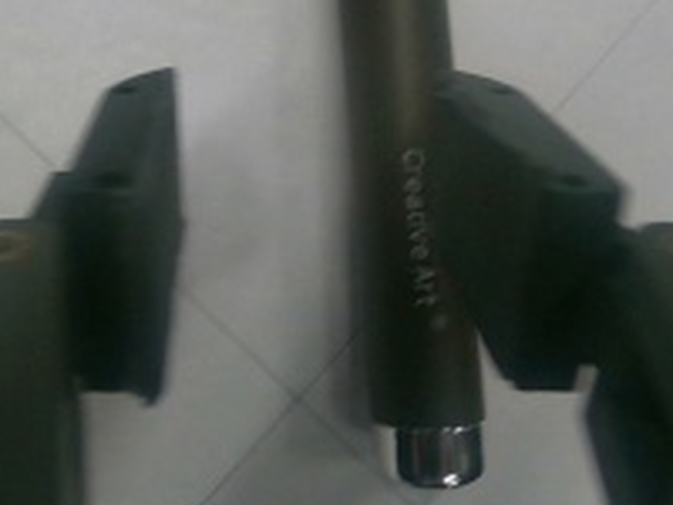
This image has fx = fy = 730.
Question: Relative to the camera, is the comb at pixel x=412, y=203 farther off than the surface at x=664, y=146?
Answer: No

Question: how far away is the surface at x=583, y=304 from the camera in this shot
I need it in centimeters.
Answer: It's roughly 8.8 cm from the lens.

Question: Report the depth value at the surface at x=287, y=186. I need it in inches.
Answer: Looks like 5.2 in.

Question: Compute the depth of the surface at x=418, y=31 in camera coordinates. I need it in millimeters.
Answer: 123 mm or so.

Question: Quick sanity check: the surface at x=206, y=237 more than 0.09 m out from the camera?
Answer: Yes

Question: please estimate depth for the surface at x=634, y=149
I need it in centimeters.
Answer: It's 14.7 cm away.

